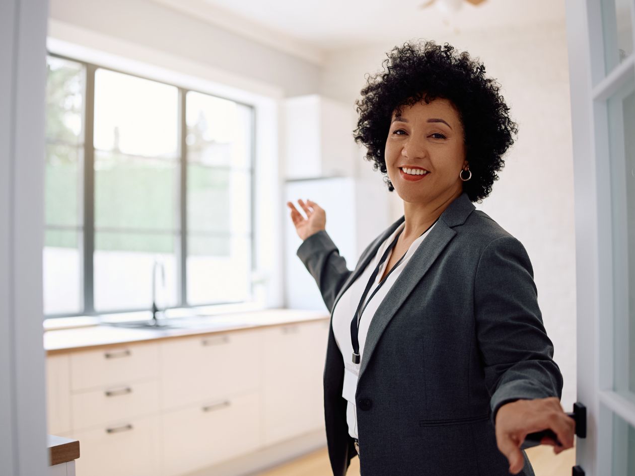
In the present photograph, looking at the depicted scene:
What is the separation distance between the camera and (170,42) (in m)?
4.17

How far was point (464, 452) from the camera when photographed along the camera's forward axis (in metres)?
1.22

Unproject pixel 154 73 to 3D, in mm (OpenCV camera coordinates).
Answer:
(-1122, -1129, 4185)

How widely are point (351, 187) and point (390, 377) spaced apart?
3.55 meters

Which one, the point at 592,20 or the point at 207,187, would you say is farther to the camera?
the point at 207,187

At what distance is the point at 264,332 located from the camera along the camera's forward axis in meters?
3.82

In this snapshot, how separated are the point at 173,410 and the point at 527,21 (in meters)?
3.79

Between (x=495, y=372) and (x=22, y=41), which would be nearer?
(x=22, y=41)

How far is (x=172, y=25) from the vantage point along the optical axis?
418cm

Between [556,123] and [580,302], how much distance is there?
159 inches

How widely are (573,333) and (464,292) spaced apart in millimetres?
3845

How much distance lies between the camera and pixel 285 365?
398cm

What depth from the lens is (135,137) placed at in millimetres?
4197

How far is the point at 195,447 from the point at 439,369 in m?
2.43

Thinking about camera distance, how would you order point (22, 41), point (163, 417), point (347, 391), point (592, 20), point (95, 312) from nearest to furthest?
point (22, 41), point (592, 20), point (347, 391), point (163, 417), point (95, 312)

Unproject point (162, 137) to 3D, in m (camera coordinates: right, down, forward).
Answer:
(-1.13, -0.73, 4.43)

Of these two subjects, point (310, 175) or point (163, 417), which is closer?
point (163, 417)

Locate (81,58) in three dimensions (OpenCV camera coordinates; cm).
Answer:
(-146, -111, 376)

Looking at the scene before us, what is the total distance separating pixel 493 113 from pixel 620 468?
84cm

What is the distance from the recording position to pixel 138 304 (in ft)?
13.8

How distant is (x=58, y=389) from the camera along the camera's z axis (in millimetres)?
2662

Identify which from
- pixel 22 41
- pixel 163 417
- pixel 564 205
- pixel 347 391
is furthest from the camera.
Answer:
pixel 564 205

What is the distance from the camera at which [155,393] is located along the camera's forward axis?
3102mm
